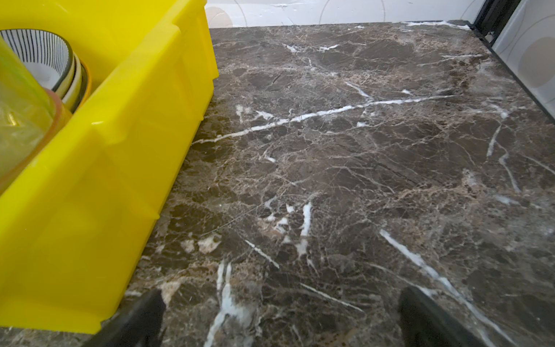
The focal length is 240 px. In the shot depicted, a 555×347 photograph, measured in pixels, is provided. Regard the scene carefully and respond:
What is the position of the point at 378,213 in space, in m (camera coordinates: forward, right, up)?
(0.182, 0.075, -0.028)

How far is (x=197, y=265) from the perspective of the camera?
17.0 cm

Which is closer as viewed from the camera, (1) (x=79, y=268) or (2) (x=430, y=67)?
(1) (x=79, y=268)

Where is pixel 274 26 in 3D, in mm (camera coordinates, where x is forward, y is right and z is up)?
(355, -4, 206)

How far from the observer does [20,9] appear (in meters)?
0.237

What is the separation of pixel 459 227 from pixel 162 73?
21.8 centimetres

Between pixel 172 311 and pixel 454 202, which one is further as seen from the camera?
pixel 454 202

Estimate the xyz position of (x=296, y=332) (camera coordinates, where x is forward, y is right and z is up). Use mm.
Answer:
(146, 11, -86)

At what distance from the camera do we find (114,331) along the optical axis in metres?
0.073

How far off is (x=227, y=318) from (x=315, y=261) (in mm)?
64

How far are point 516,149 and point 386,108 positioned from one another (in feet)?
0.364

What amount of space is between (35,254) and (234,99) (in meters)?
0.205

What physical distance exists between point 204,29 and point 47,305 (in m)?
0.205

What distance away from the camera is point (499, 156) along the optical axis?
0.204 metres

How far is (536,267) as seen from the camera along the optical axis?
6.12 inches

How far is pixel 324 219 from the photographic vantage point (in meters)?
0.183

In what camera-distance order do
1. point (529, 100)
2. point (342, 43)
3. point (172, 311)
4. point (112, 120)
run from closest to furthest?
point (112, 120) → point (172, 311) → point (529, 100) → point (342, 43)

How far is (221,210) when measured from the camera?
0.192 metres

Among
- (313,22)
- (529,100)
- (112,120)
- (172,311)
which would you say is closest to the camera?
(112,120)

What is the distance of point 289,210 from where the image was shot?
189 millimetres

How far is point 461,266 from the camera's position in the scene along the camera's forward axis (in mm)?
159

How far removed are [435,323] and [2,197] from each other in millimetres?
150

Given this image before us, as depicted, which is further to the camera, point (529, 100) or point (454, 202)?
point (529, 100)
